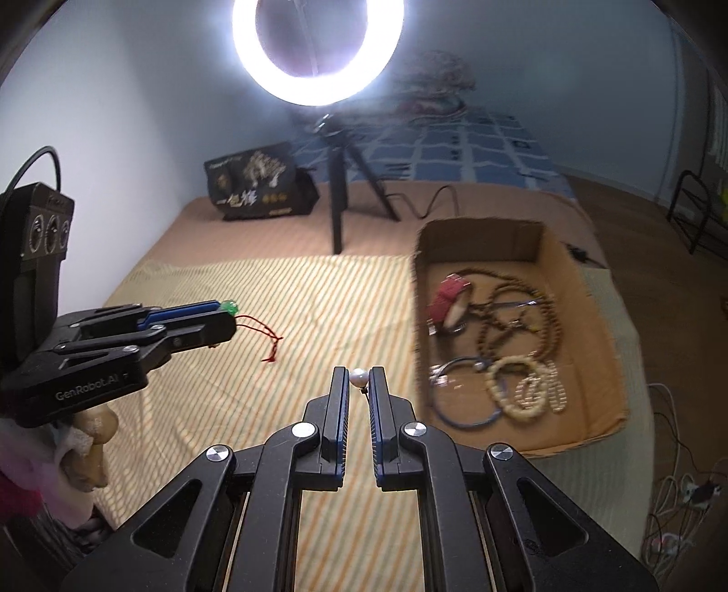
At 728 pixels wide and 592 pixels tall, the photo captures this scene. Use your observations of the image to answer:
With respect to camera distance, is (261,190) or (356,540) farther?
(261,190)

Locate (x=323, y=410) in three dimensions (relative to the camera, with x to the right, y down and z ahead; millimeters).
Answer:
(-12, 38, 93)

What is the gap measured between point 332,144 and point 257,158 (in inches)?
7.38

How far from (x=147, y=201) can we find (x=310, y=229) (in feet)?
1.638

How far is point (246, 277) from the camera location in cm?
41.0

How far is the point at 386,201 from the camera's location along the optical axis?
16.96 inches

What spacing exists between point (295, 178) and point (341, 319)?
0.291 metres

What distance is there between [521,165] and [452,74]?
47.8cm

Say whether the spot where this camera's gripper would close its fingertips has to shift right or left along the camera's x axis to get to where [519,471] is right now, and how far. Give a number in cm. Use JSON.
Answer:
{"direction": "right", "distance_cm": 4.3}

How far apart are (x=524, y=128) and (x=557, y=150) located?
51.8 cm

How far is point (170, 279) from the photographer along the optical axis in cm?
45.5

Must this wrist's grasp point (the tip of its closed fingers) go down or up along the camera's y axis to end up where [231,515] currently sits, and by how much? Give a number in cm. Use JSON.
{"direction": "down", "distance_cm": 2.2}

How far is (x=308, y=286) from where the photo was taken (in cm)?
36.8

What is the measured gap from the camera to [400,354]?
0.903ft

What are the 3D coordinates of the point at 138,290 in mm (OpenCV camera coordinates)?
(-464, -26, 458)

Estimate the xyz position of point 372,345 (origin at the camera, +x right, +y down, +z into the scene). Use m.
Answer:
(0.015, 0.044, 0.288)

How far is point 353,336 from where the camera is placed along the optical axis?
0.300 m

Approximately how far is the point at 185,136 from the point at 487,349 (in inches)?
35.45

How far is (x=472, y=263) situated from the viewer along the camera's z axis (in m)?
0.339

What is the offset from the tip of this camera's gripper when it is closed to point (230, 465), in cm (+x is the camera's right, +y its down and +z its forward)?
(-3.7, 0.9, -6.7)

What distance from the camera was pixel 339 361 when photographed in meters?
0.282

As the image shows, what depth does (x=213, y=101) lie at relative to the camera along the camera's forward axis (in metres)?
0.643

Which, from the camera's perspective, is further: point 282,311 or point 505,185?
point 505,185

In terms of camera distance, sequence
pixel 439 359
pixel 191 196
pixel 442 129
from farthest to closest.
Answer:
pixel 442 129 > pixel 191 196 > pixel 439 359

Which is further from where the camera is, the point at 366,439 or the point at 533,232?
the point at 533,232

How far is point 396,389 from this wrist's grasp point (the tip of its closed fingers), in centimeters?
13.4

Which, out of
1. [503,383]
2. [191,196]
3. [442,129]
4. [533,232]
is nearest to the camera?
[503,383]
